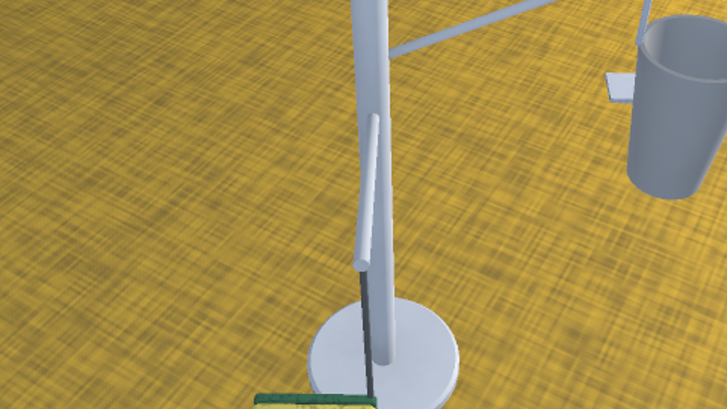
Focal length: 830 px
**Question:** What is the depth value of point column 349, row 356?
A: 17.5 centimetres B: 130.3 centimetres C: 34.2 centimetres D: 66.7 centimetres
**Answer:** D

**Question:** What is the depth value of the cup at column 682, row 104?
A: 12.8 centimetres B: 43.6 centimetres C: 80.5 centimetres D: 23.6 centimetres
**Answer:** B

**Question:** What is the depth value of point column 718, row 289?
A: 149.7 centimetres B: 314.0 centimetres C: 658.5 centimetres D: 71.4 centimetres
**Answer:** D

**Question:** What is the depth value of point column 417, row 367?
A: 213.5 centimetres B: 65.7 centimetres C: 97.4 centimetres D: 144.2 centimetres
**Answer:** B

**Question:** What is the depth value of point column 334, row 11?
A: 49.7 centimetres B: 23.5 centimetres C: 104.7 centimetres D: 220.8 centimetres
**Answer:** C

